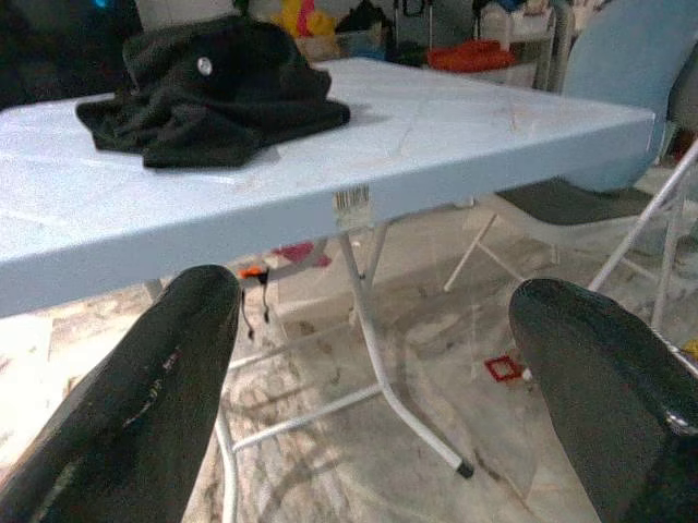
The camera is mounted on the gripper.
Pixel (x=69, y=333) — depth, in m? I'd say 1.312 m.
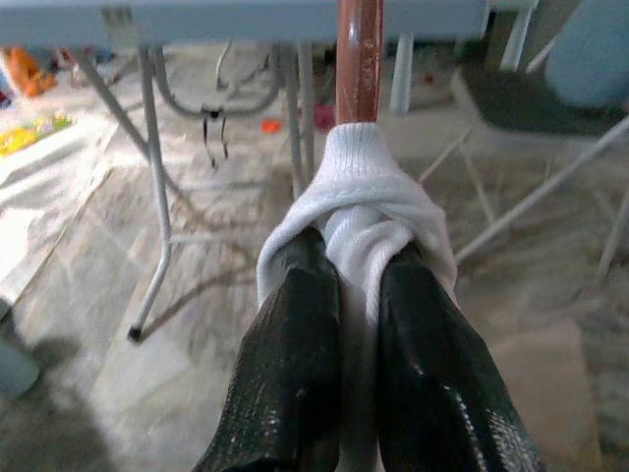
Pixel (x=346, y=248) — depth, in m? I'd say 0.077 m.
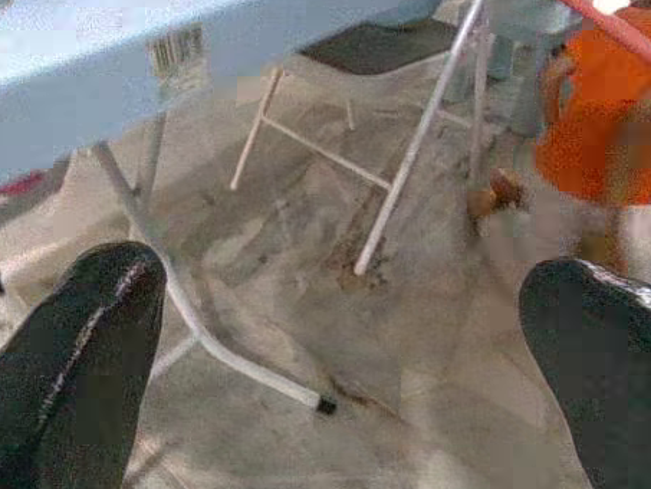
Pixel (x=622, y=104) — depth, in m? I'd say 0.930 m.
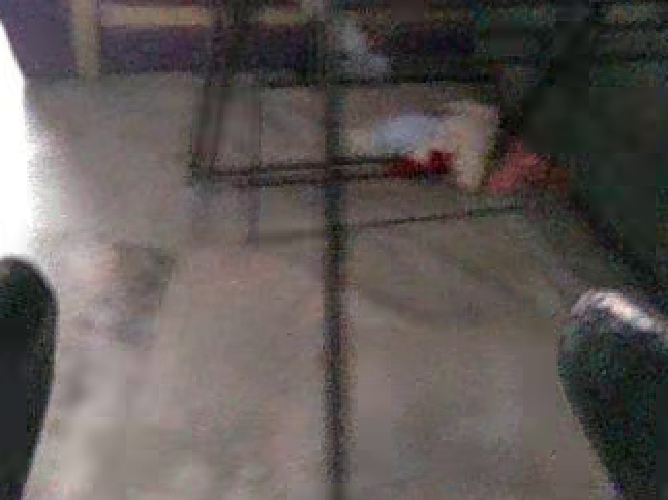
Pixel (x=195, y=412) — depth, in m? I'd say 1.066 m.
